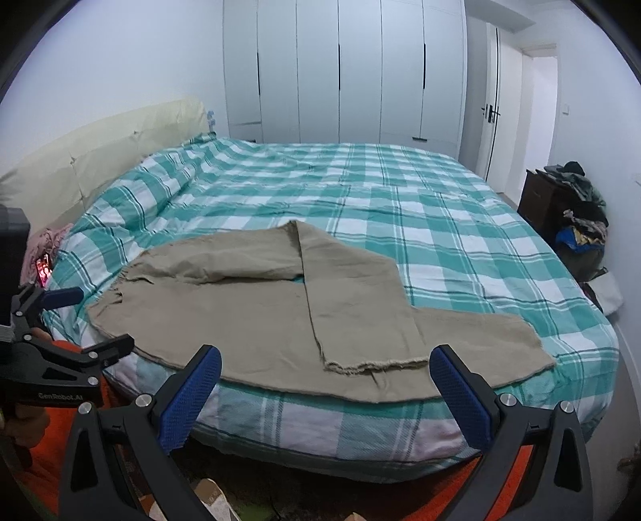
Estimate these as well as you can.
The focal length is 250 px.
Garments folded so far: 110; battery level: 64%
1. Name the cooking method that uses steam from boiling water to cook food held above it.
Steaming
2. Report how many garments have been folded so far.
110 garments have been folded so far.
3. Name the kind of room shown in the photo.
A bedroom
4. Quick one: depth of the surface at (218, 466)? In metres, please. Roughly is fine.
0.53 m
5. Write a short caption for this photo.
Tan pants laid on a checkered bedspread
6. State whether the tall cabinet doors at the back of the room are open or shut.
Shut
